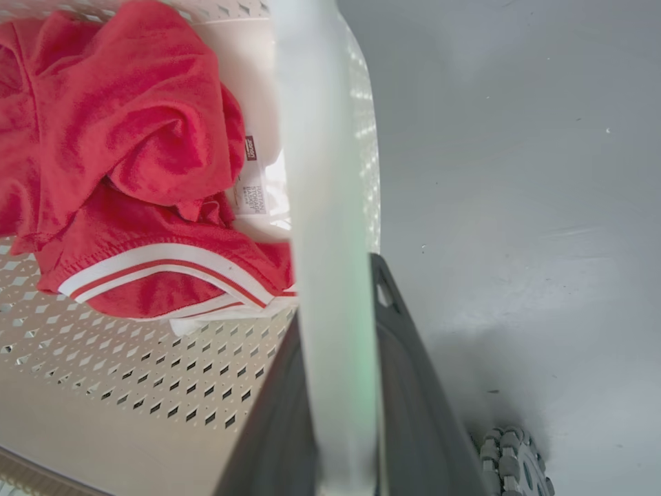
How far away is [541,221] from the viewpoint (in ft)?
1.054

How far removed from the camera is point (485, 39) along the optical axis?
0.926ft

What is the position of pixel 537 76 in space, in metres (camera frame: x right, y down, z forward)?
(0.179, -0.149, 0.280)

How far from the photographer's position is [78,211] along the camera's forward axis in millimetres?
199

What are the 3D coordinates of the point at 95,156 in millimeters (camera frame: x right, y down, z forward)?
(-129, -51, 187)

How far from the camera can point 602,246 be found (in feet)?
1.018

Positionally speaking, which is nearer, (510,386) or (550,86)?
(550,86)

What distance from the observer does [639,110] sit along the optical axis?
26.3cm

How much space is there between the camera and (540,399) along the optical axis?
0.397 meters

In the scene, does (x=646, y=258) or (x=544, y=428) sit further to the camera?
(x=544, y=428)

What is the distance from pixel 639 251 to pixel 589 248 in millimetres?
44

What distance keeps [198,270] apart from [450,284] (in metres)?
0.274

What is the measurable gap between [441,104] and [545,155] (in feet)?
0.353

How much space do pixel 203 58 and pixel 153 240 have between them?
11.0 cm

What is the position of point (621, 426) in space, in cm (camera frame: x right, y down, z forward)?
(34.5, 21.2, 37.5)

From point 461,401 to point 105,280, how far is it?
1.396 ft

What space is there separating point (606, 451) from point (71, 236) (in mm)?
594

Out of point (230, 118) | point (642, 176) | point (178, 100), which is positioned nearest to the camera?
point (178, 100)

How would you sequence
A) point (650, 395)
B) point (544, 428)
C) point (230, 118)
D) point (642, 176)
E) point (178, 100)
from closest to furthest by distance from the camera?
point (178, 100), point (230, 118), point (642, 176), point (650, 395), point (544, 428)

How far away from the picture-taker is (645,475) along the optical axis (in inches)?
15.46

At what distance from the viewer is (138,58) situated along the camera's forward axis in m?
0.185

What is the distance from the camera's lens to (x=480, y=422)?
44.0 centimetres
